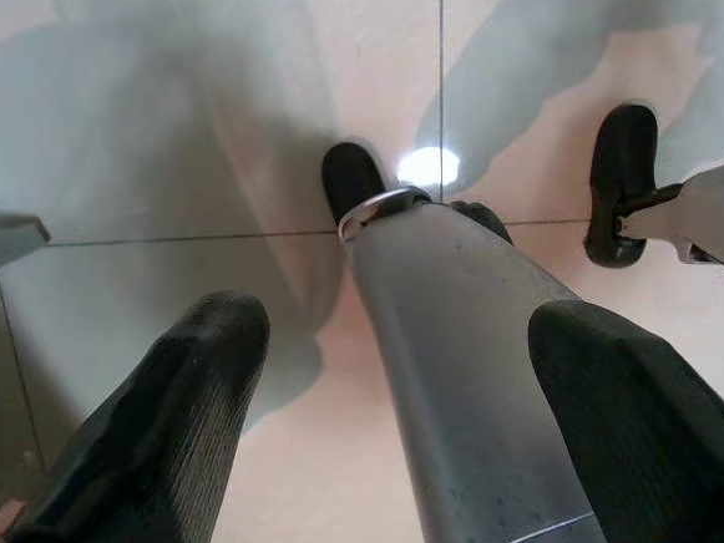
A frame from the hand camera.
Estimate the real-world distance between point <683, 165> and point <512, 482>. 640 mm
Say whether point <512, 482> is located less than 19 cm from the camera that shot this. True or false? true
